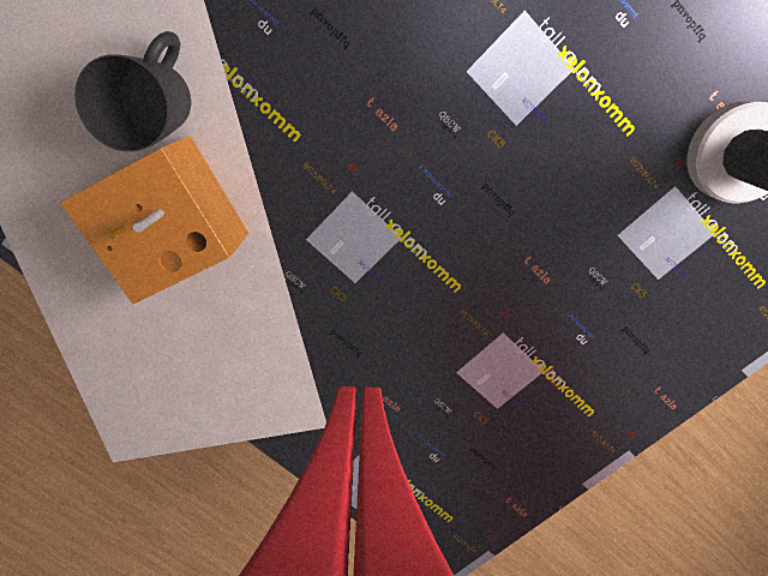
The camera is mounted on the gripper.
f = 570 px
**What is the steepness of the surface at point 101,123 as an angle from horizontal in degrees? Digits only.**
86

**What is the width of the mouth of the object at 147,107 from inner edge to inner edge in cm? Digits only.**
7

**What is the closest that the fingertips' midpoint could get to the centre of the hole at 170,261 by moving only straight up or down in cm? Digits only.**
21

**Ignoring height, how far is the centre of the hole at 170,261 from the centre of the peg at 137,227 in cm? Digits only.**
4

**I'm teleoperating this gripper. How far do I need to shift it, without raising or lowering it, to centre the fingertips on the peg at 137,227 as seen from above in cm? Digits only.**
20

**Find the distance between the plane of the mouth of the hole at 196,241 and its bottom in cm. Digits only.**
3

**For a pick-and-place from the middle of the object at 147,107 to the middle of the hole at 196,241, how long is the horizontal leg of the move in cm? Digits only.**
12

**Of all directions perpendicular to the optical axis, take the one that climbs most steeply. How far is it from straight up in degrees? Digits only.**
68

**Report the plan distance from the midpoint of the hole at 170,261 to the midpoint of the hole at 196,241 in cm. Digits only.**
3

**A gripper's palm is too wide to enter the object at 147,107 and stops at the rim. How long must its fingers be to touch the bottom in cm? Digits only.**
7

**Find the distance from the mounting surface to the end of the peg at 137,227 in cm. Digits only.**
4

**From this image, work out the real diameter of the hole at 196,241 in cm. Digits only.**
2

